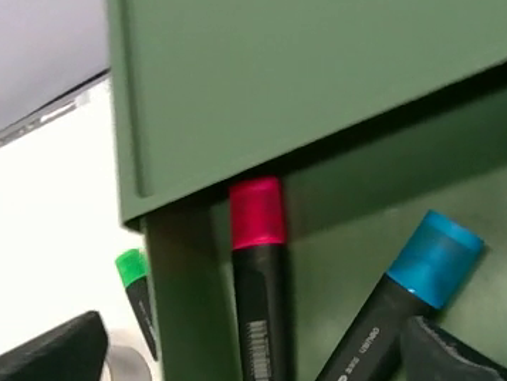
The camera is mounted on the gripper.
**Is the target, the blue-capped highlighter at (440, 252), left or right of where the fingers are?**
Right

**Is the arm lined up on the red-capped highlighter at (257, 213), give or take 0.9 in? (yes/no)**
No

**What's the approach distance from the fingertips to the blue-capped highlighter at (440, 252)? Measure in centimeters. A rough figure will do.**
6 cm

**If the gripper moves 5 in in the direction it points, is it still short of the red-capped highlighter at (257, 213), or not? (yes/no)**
No

